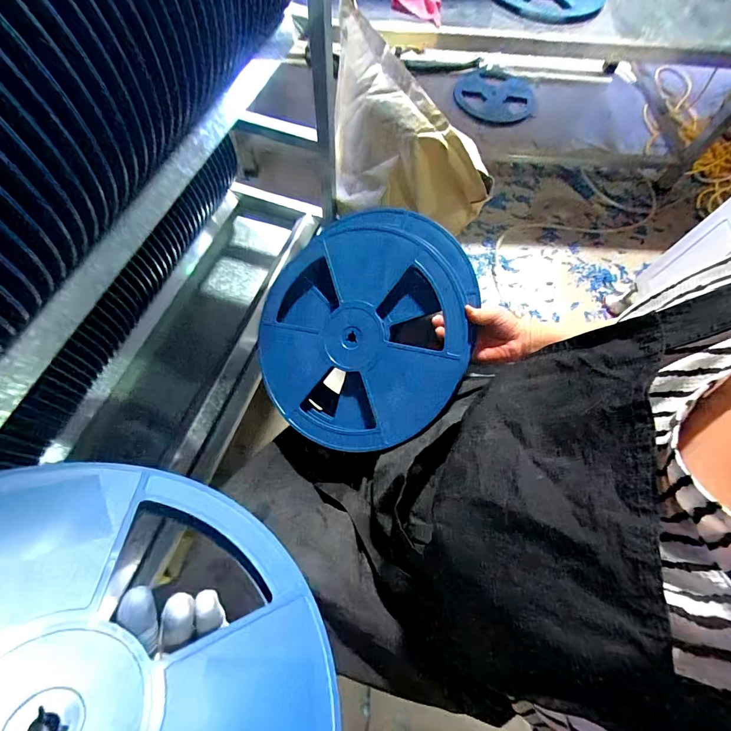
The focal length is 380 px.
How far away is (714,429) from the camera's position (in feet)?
0.62

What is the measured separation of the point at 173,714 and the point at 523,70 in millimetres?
1797

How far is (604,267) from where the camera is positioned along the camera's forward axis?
112.4cm

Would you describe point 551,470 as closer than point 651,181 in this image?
Yes

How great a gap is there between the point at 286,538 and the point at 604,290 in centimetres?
108.8

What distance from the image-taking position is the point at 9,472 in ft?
0.90

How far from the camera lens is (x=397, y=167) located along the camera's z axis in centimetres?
73.2

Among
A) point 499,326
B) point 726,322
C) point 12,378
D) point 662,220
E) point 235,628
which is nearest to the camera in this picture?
point 726,322

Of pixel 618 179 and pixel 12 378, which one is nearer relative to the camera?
pixel 12 378

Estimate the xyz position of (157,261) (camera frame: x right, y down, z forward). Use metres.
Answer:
(-0.416, -0.207, 0.761)

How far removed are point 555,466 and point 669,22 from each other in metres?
1.17

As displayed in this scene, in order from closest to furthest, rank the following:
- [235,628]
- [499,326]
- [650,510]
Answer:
[650,510] < [235,628] < [499,326]

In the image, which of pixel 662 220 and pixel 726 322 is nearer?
pixel 726 322

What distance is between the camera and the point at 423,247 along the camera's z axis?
1.755ft

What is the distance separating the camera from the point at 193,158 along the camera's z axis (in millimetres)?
488

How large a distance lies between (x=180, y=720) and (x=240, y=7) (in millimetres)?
681

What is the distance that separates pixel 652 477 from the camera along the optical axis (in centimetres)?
19.3

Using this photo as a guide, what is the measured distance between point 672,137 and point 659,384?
1.57m

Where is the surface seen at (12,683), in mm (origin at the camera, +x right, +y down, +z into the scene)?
(-185, 167, 200)

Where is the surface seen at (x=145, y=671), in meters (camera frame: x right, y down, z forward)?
(-0.131, 0.183, 0.228)

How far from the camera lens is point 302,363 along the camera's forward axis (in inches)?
23.08

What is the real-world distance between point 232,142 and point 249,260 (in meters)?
0.26

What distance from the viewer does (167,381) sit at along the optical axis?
849 mm
